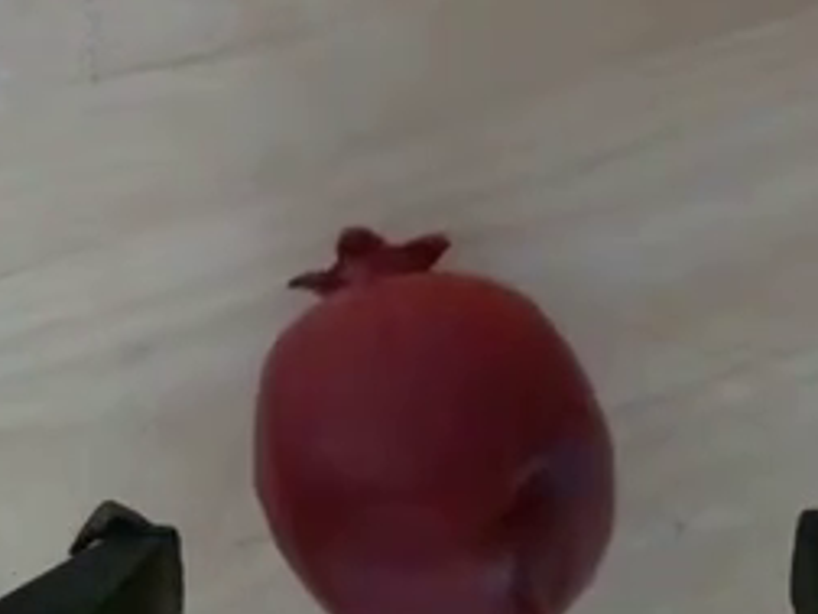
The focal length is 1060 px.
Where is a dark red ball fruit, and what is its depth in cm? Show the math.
Position in the image: (430, 459)
Opposite edges: (294, 321), (574, 602)
Apparent size = √((574 − 294)² + (602 − 321)²) = 397 px
Physical size ≈ 4.9 cm
Distance = focal length × physical size / apparent size = 1060 × 4.9 / 397 = 13.1 cm
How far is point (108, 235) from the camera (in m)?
0.161
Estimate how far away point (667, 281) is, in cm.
15.8
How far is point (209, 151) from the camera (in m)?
0.159
